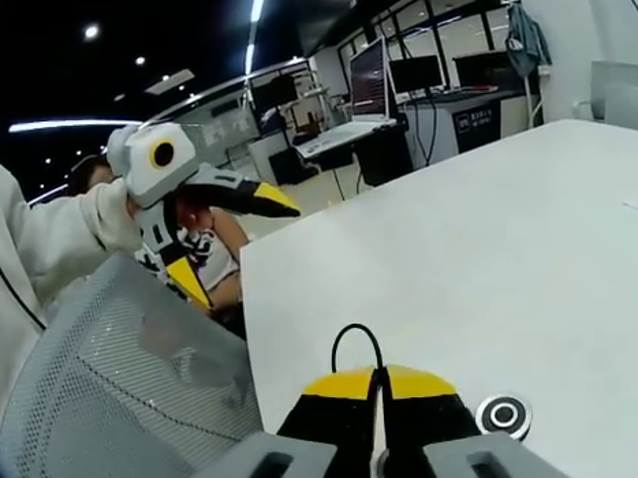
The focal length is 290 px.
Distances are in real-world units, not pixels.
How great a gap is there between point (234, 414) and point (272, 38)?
537.8cm

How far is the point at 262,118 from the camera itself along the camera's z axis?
3.751m

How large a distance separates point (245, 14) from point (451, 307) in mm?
4391

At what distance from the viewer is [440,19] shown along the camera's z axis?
9.941 feet

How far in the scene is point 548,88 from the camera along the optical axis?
5.256 feet

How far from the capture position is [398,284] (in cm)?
33.5

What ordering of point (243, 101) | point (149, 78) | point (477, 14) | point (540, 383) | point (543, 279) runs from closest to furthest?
point (540, 383), point (543, 279), point (477, 14), point (149, 78), point (243, 101)

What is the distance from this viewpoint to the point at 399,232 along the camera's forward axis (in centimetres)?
43.8

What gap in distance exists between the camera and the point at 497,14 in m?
2.160

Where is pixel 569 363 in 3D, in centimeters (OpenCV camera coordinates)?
(19.8, 10.8, 15.4)

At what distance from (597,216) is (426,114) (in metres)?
1.942

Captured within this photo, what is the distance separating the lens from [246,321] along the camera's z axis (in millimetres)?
375

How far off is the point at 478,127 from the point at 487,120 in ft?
0.337

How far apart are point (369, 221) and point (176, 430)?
43.4 centimetres

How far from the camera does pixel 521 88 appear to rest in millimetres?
1796

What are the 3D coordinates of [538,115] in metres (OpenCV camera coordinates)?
(1.897, -1.111, 1.833)

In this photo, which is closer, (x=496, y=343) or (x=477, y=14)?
(x=496, y=343)

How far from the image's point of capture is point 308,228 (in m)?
0.575

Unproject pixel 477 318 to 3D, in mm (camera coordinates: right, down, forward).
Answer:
(151, 80, 243)

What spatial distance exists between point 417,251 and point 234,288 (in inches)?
21.24

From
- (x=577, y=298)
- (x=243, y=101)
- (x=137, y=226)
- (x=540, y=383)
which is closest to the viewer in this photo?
(x=540, y=383)

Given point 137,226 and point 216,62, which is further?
point 216,62

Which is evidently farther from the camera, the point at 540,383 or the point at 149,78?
the point at 149,78
